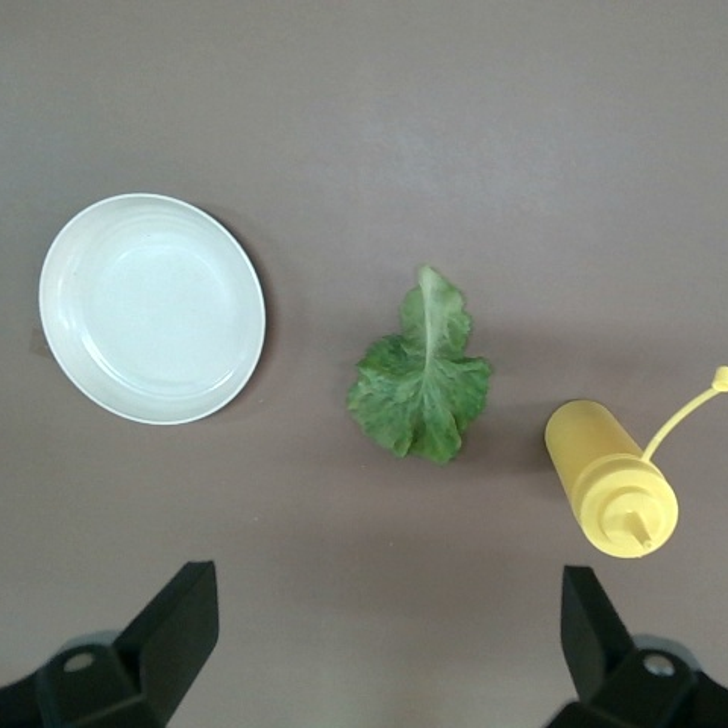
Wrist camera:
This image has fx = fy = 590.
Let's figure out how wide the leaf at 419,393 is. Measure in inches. The width of the leaf at 419,393 is 4.3 in.
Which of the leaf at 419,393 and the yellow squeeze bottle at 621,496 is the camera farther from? As for the leaf at 419,393 and the yellow squeeze bottle at 621,496, the farther away is the leaf.
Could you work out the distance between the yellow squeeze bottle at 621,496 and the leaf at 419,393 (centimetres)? Going straight from the yellow squeeze bottle at 621,496 to the leaf at 419,393 covers 20.8 cm.
